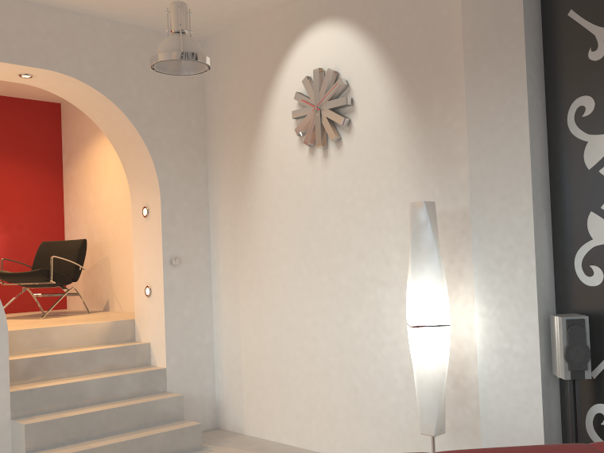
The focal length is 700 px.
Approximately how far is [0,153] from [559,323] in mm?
6693

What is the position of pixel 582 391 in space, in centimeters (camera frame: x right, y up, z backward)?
(154, -90, -381)

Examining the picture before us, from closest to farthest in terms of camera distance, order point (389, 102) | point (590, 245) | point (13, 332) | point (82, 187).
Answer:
point (590, 245) → point (389, 102) → point (13, 332) → point (82, 187)

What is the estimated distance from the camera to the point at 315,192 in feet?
17.7

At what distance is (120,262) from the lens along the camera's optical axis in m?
7.59

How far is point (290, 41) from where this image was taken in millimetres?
5602

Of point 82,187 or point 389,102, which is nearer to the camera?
point 389,102

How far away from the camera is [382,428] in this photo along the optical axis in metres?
4.87

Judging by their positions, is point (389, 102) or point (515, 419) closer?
point (515, 419)

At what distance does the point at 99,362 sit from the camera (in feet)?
19.2

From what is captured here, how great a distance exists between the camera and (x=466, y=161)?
439 centimetres

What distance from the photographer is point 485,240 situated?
13.3ft

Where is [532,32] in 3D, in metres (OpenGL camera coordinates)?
(1.29, 1.08, -3.94)

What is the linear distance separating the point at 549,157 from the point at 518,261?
620 mm

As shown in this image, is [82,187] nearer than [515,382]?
No

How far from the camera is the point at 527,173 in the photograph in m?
3.86

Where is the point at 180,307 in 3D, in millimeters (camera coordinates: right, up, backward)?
(-1057, -707, -6119)

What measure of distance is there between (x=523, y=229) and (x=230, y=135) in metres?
3.06

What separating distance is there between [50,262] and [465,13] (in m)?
4.79

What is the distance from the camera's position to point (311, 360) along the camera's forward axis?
5398 mm

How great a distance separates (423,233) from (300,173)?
1.63m

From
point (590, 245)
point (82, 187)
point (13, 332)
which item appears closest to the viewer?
point (590, 245)

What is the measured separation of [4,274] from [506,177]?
5234 millimetres
